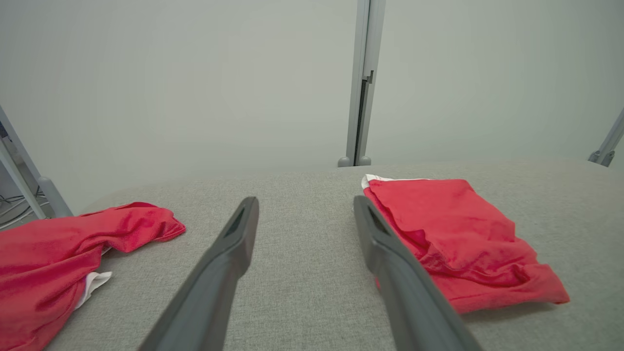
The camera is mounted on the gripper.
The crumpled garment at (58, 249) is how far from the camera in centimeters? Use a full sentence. In this image, the depth of the crumpled garment at (58, 249) is roughly 23.0 cm.
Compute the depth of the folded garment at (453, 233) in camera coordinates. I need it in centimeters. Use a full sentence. From the viewpoint of this photo, the folded garment at (453, 233) is 21.7 cm away.
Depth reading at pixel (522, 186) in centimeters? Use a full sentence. The image puts pixel (522, 186) at a depth of 39.2 cm.
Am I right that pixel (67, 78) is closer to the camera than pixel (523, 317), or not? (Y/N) N
